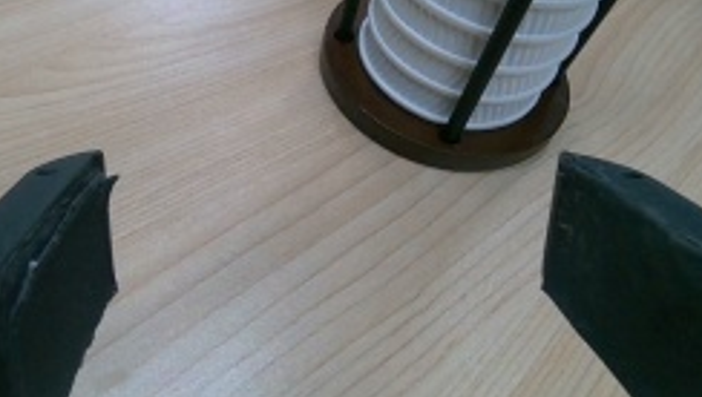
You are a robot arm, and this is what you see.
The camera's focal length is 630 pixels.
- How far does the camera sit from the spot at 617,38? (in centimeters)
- Measured from the camera, the spot at 617,38 is 32.9 centimeters away.
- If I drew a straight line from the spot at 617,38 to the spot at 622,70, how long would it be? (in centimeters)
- In the real scene, the spot at 617,38 and the spot at 622,70 are separated by 2.4 centimeters, point to point.
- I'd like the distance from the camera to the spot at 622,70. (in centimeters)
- Looking through the camera, the spot at 622,70 is about 31.5 centimeters away.
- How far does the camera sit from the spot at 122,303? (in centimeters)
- The spot at 122,303 has a depth from the camera of 18.9 centimeters.
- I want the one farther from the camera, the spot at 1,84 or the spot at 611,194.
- For the spot at 1,84 versus the spot at 611,194, the deeper object is the spot at 1,84.
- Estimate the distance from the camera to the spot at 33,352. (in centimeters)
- The depth of the spot at 33,352 is 6.8 centimeters.
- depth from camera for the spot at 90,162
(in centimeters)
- The z-distance from the camera to the spot at 90,162 is 8.9 centimeters.
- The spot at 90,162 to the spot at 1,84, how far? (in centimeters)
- The 3D distance between the spot at 90,162 and the spot at 1,84 comes to 16.9 centimeters.
